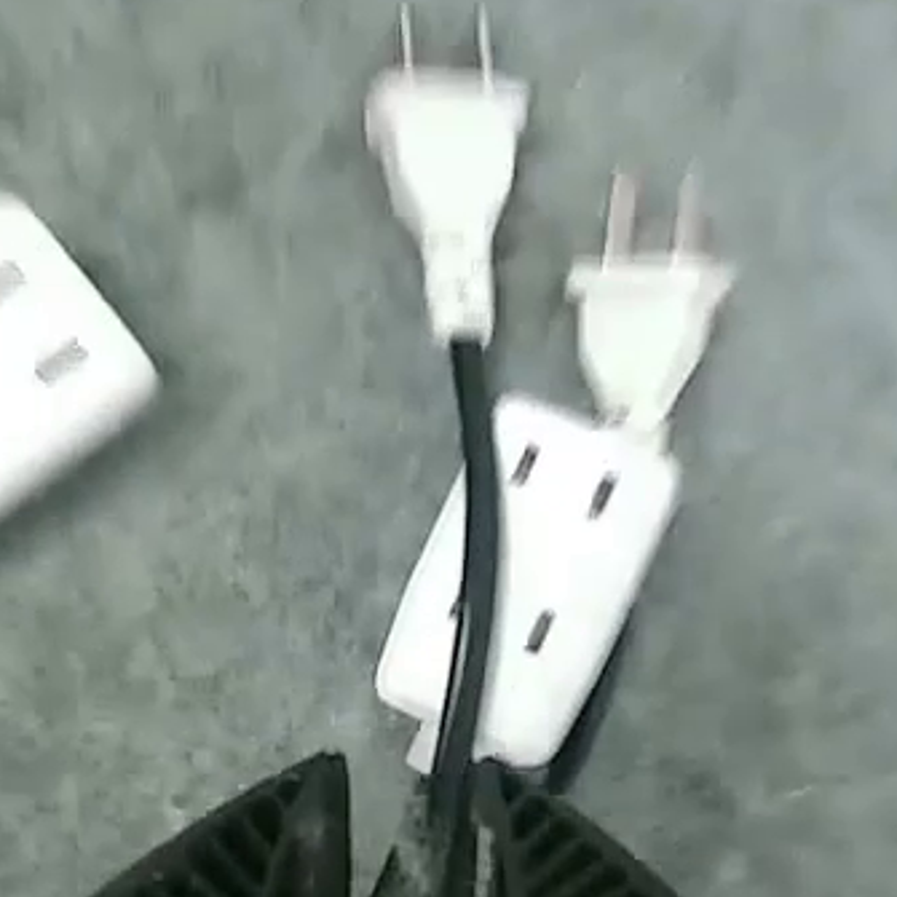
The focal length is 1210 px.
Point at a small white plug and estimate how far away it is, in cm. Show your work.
Location: (440, 121)
Endpoints: (387, 172), (512, 177)
Size in the image = √((512 − 387)² + (177 − 172)²) = 125 px
Real size ≈ 2.0 cm
Distance = focal length × real size ÷ size in the image = 1210 × 2.0 ÷ 125 = 19.4 cm
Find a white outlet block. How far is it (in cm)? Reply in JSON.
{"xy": [590, 494], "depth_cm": 18.0}
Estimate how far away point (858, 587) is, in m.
0.23
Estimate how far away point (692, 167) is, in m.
0.21
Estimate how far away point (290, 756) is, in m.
0.19
